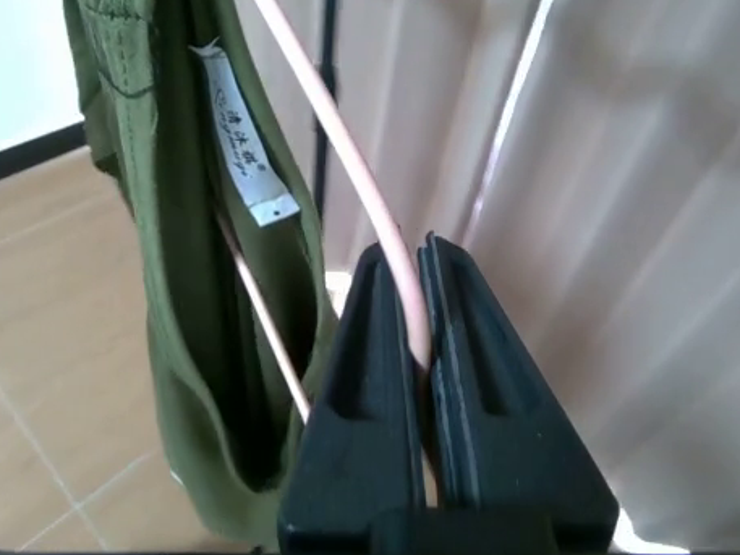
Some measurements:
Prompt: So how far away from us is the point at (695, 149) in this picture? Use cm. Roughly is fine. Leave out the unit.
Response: 64

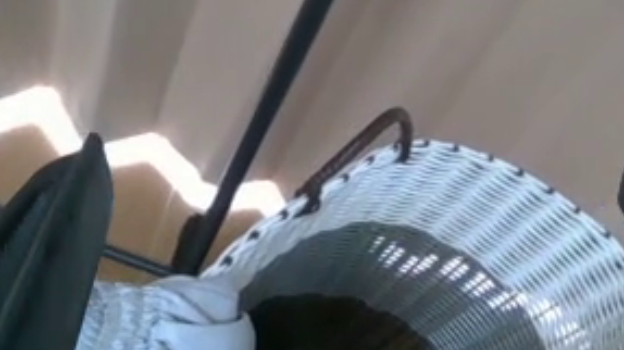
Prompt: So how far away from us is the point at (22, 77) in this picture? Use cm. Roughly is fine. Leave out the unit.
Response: 104

